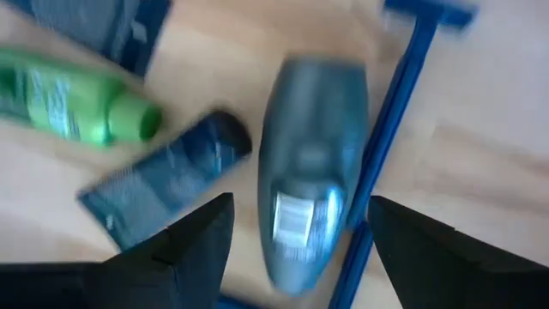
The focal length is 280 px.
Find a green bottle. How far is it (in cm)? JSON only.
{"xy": [69, 99], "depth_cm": 12.3}
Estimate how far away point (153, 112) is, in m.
0.140
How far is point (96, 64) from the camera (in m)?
0.146
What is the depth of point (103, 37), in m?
0.135
